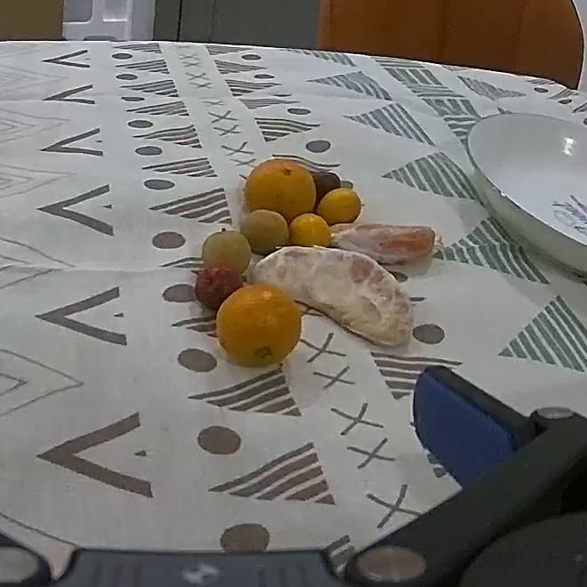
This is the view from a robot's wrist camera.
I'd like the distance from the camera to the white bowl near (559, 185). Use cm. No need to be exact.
48 centimetres.
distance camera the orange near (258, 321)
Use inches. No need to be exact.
12 inches.
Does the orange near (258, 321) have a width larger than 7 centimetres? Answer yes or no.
No.
